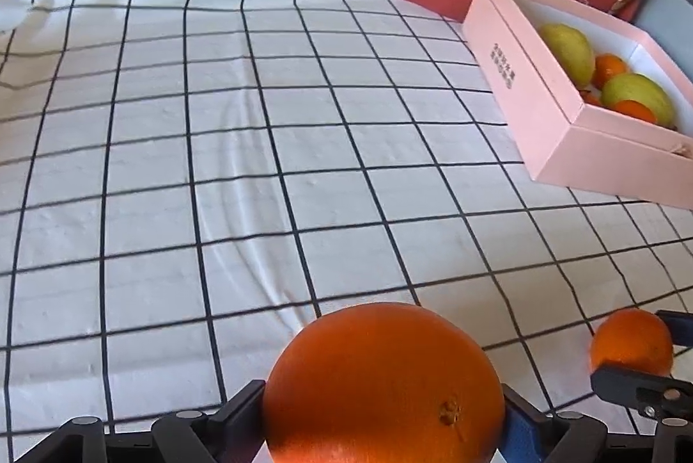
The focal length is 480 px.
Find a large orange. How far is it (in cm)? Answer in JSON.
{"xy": [381, 403], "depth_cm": 10.8}
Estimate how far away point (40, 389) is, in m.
0.16
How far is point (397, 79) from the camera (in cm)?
32.5
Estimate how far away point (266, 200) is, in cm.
23.7
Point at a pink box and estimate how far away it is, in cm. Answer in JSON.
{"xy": [573, 143], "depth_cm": 27.0}
